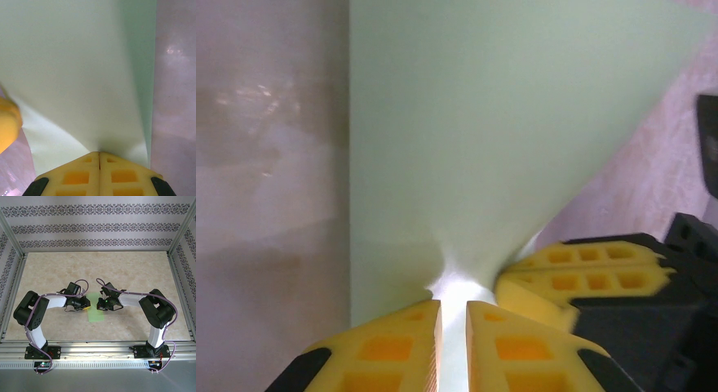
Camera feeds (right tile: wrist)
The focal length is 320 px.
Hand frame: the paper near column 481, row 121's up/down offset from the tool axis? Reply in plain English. Looking through the wrist camera, the vertical separation between the gripper's forward line and the paper near column 481, row 121 is 4.9 cm up.
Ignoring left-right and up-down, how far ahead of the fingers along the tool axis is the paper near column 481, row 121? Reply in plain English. The paper near column 481, row 121 lies ahead of the gripper tips, along the gripper axis, by 3.4 cm.
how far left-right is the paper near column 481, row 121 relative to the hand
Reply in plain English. Relative to the jaws, the side-to-side position of the paper near column 481, row 121 is 0.9 cm to the right.
